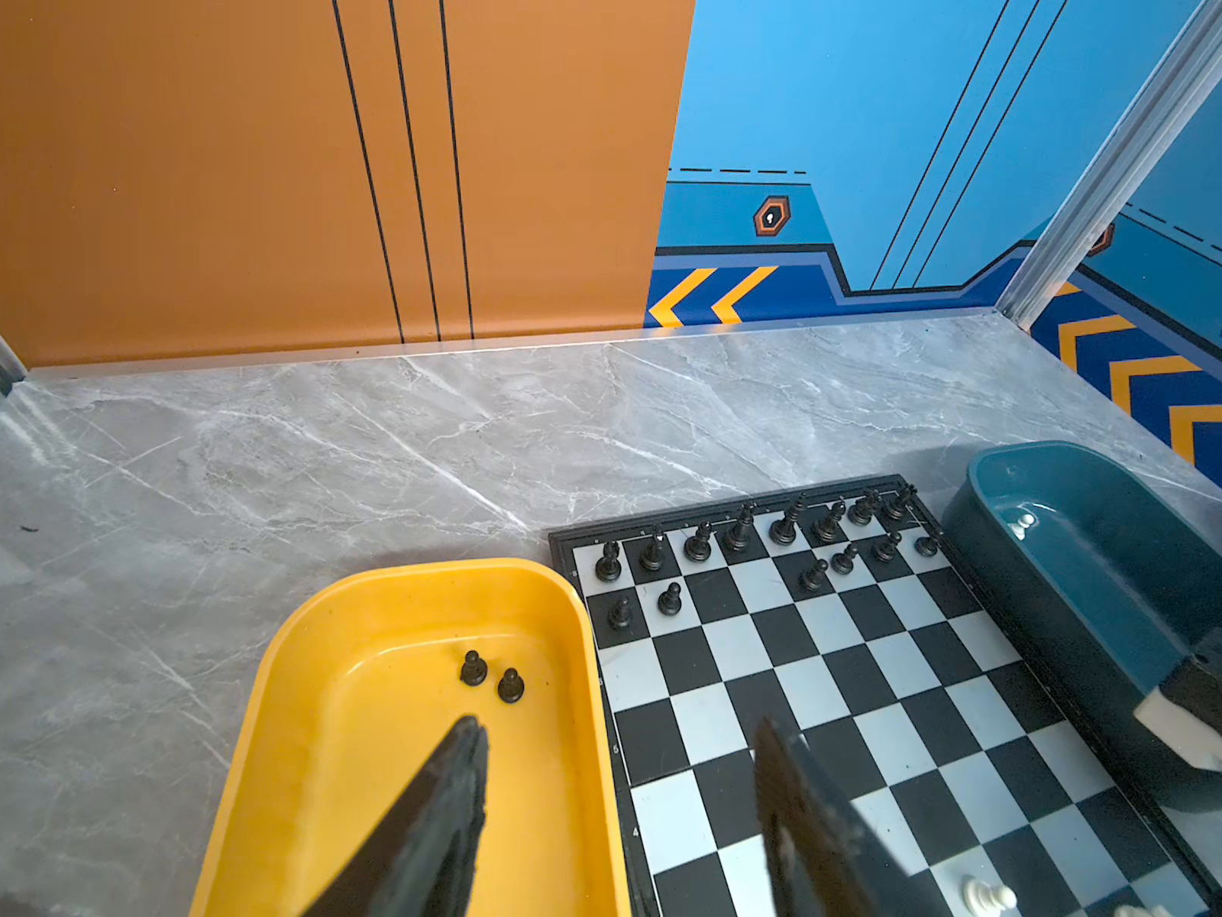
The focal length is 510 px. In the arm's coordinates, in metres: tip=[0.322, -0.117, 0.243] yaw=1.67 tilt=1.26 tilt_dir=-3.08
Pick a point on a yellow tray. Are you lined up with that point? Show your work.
Yellow tray: at (286, 715)
Spot straight below the gripper: (554, 914)
Offset right in the image ≈ -0.143 m
Offset up in the image ≈ 0.068 m
Image right, in the arm's axes = (cos(yaw), sin(yaw)) = (cos(1.67), sin(1.67)) = (-0.099, 0.995)
Image up, in the arm's axes = (-sin(yaw), cos(yaw)) = (-0.995, -0.099)
Move = offset right × image right + offset up × image up = -0.143 × (-0.099, 0.995) + 0.068 × (-0.995, -0.099) = (-0.054, -0.149) m
Goal = tip + move = (0.322, -0.117) + (-0.054, -0.149) = (0.268, -0.266) m
Length of the move = √((-0.054)² + (-0.149)²) = 0.158 m
Lined up (within 0.02 m)? 0.158 ≥ 0.02, so no
